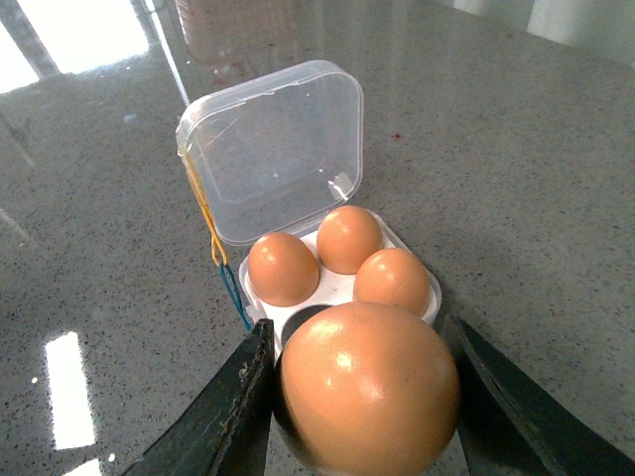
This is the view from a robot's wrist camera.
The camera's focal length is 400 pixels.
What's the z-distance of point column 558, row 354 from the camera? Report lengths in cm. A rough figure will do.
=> Depth: 23 cm.
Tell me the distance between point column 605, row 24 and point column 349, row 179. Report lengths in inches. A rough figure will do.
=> The distance is about 17 in.
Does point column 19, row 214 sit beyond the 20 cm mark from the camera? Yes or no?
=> yes
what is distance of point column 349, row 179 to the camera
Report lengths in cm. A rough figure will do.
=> Around 27 cm.
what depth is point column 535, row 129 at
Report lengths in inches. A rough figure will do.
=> It's about 15 in away.
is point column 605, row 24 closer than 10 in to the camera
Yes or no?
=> no
